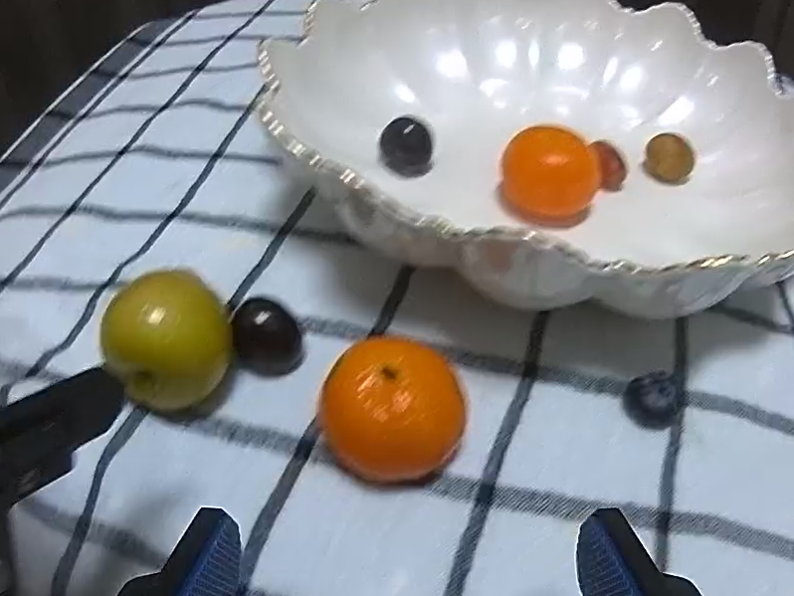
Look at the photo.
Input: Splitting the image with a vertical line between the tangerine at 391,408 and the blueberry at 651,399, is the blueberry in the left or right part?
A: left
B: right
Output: B
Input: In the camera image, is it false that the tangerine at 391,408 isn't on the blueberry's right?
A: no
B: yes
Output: A
